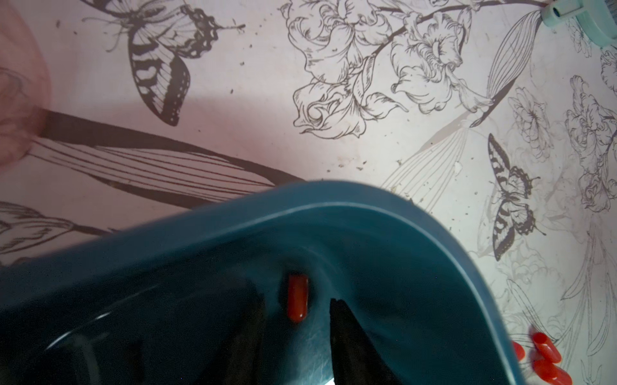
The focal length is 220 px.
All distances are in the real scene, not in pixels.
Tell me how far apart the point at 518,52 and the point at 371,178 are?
0.721 ft

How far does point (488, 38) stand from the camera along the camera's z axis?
0.197 metres

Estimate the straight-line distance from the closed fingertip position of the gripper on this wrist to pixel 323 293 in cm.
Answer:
1.8

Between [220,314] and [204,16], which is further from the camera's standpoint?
[204,16]

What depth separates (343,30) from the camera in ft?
0.471

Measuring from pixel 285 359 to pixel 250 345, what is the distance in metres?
0.041

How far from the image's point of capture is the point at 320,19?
0.456ft

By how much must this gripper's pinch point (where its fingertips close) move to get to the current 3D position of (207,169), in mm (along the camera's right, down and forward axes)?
(-43, -59, 8)

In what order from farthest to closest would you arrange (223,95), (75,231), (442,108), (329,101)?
1. (442,108)
2. (329,101)
3. (223,95)
4. (75,231)

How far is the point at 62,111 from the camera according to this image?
8.9cm

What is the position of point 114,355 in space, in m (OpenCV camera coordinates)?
(-0.068, 0.058, 0.080)

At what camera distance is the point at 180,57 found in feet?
0.353

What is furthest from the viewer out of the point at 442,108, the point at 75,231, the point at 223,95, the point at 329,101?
the point at 442,108

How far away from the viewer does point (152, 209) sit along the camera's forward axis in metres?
0.094

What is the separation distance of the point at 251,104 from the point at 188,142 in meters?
0.037

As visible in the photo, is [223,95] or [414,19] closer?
[223,95]

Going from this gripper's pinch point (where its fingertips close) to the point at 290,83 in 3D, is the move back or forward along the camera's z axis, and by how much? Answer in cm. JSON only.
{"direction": "forward", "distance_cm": 2.9}

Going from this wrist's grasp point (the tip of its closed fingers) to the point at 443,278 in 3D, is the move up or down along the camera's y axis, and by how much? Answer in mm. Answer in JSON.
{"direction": "up", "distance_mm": 27}

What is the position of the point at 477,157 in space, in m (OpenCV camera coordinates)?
(0.139, -0.023, 0.166)

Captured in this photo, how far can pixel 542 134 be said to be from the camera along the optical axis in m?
0.199

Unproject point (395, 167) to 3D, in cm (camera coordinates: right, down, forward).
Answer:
(6.3, -1.3, 14.0)

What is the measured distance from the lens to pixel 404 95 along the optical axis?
152 millimetres

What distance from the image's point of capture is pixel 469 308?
0.058 m

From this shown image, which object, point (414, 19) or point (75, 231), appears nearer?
point (75, 231)

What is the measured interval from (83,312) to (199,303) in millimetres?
38

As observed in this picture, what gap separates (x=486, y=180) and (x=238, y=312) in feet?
0.634

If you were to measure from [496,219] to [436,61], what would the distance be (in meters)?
0.123
